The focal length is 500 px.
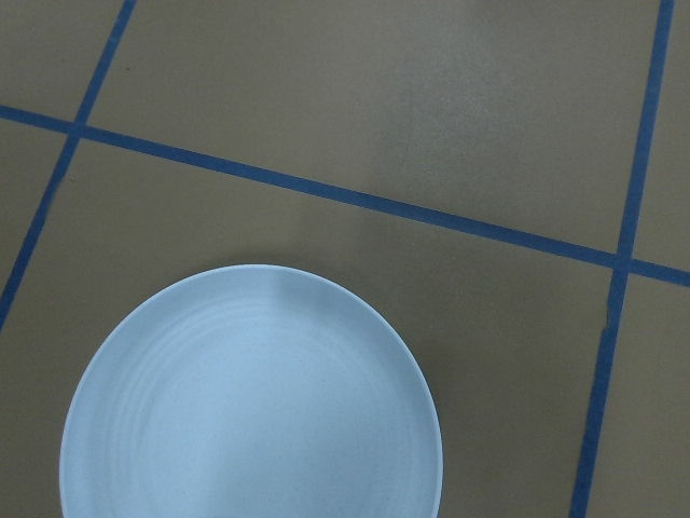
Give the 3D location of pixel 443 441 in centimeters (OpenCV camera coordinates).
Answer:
(6.2, 11.8, 31.9)

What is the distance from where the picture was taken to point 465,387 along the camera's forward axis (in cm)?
32.5

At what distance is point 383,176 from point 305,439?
18.5 centimetres

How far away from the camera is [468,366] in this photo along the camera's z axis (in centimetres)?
32.7

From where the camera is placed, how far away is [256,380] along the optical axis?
1.070 feet

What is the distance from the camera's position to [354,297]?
0.315 m

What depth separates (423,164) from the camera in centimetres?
35.5

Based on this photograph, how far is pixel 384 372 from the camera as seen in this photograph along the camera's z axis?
1.036 feet

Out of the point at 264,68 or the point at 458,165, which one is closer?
the point at 458,165

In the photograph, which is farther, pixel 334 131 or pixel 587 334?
pixel 334 131

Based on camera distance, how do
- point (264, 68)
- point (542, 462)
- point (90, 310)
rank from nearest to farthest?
point (542, 462)
point (90, 310)
point (264, 68)

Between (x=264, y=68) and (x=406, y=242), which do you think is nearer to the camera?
(x=406, y=242)

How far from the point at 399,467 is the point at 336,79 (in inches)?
10.76

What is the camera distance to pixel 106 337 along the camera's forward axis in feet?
1.123

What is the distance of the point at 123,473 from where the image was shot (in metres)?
0.316

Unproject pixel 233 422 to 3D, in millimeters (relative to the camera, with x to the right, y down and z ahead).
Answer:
(-73, 107, 322)

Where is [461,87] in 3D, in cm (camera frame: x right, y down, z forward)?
(8.5, -12.4, 36.5)

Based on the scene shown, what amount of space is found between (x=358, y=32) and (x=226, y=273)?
0.208 meters

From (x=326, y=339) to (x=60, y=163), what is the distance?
0.781 feet

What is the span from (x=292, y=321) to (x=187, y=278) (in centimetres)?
7.4

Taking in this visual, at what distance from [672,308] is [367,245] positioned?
20.5cm

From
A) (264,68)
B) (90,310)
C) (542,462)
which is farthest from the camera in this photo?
(264,68)

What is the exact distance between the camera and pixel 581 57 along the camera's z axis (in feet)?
1.197
